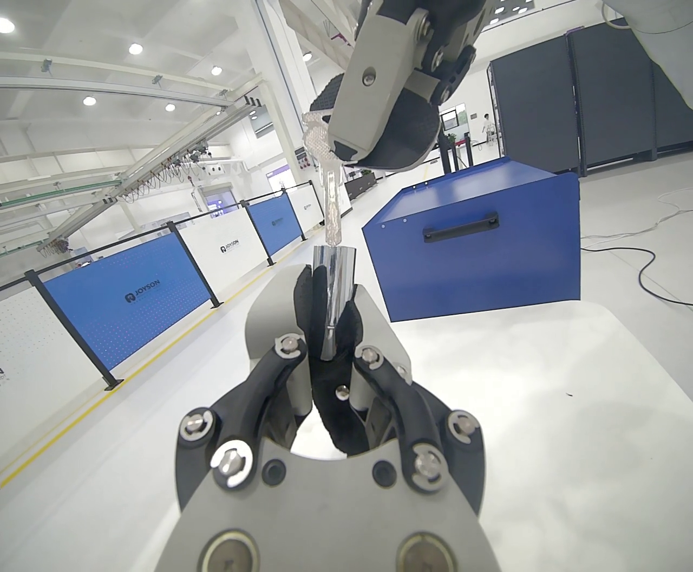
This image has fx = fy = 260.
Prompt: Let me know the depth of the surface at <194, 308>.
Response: Approx. 10.5 feet.

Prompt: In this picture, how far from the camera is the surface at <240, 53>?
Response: Approx. 16.0 feet.

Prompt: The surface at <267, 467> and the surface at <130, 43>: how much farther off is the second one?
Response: Approx. 11.4 feet.

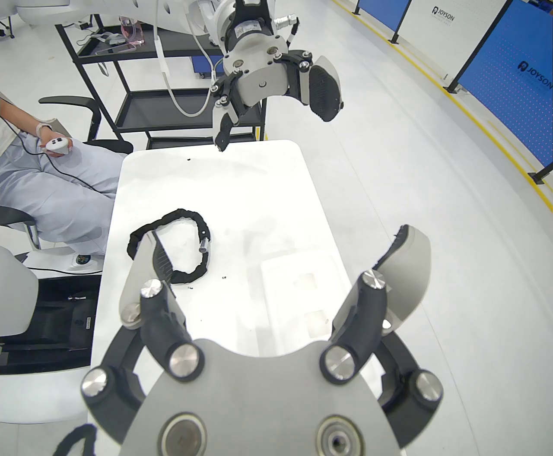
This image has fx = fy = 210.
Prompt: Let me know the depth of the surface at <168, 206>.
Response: Approx. 1.9 feet.

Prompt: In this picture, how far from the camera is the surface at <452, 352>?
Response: Approx. 3.2 feet.

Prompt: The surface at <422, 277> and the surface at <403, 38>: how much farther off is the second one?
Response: Approx. 8.9 feet.

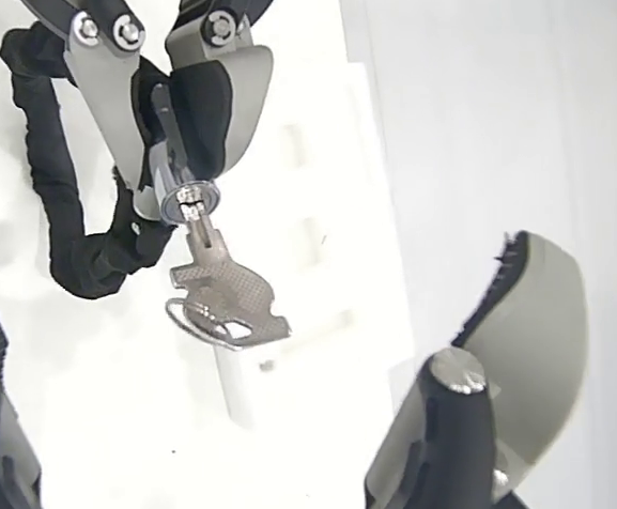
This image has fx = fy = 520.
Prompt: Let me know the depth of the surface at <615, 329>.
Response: Approx. 7.1 feet.

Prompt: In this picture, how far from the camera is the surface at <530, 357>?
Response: Approx. 0.3 feet.

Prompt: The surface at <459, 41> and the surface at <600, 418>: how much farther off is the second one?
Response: Approx. 1.6 feet.

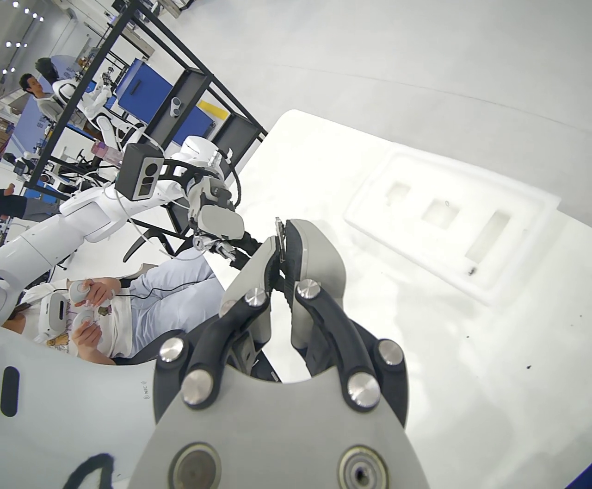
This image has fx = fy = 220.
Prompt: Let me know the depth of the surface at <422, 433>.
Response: Approx. 1.1 feet.

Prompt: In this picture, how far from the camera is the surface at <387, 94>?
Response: Approx. 4.2 feet.

